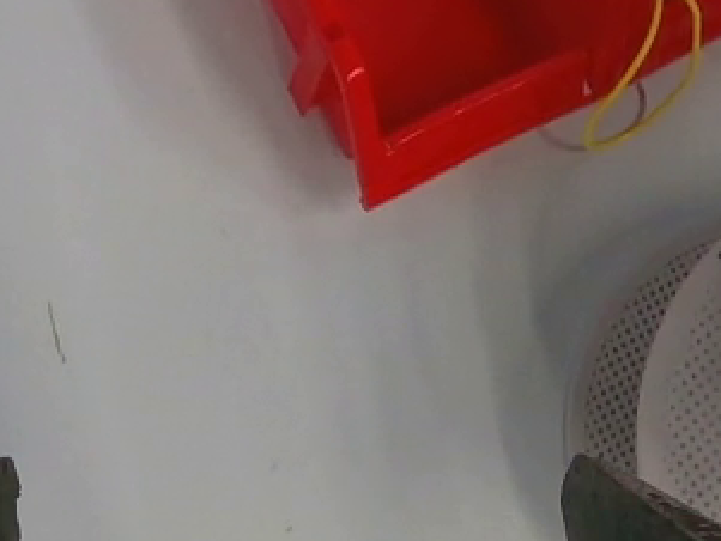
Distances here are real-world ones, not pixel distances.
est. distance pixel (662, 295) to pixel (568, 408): 6.1 centimetres.
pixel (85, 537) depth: 36.0 centimetres.
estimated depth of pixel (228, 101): 39.6 centimetres.
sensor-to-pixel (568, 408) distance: 40.8 centimetres.
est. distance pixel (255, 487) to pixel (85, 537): 7.1 centimetres.
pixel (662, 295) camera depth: 39.9 centimetres.
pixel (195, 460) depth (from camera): 37.3 centimetres.
